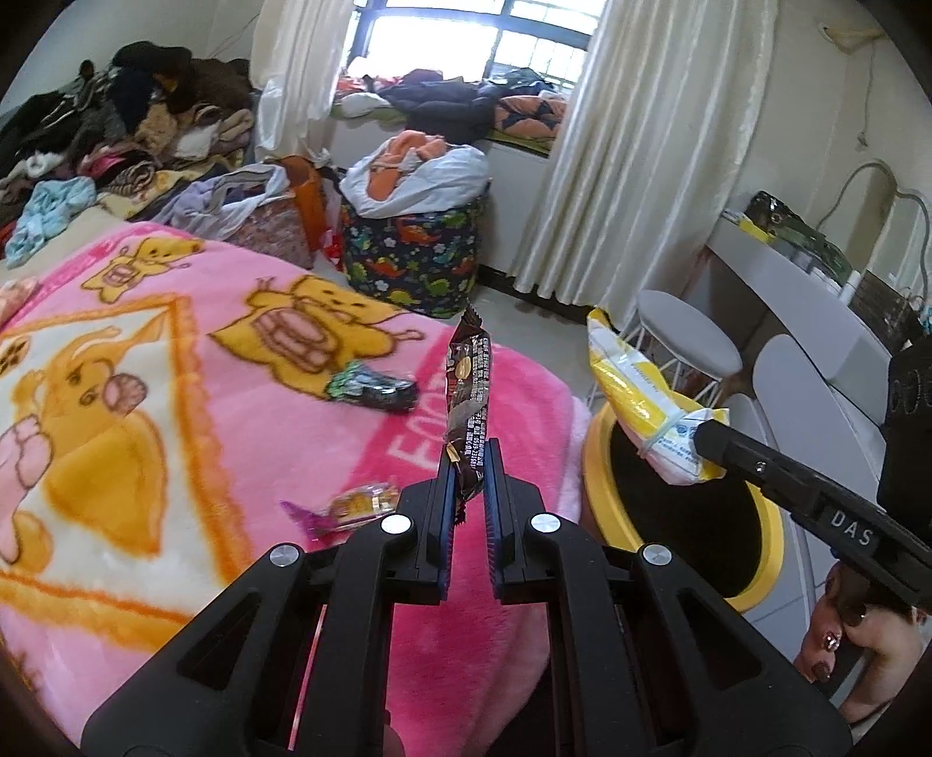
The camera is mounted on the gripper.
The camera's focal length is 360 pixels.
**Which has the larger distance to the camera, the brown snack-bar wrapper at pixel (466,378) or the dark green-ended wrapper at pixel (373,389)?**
Looks like the dark green-ended wrapper.

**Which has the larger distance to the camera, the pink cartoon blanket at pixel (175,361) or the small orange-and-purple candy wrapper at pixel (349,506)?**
Looks like the pink cartoon blanket.

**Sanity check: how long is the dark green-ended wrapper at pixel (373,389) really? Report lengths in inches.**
I'd put the dark green-ended wrapper at pixel (373,389) at 3.1 in.

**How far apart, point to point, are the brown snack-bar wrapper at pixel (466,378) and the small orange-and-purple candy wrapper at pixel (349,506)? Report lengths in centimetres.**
My estimate is 14.6 cm.

